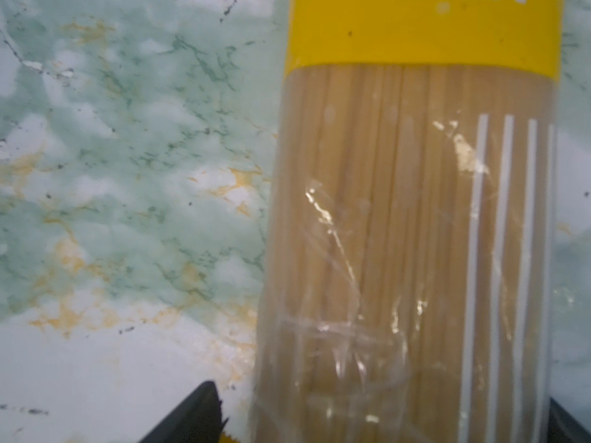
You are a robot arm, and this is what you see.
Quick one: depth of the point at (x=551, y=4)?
About 66 millimeters.
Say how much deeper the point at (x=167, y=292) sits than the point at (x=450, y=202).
About 60 millimeters.
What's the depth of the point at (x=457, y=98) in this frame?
About 69 millimeters.
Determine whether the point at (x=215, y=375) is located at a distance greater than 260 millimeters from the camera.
No.
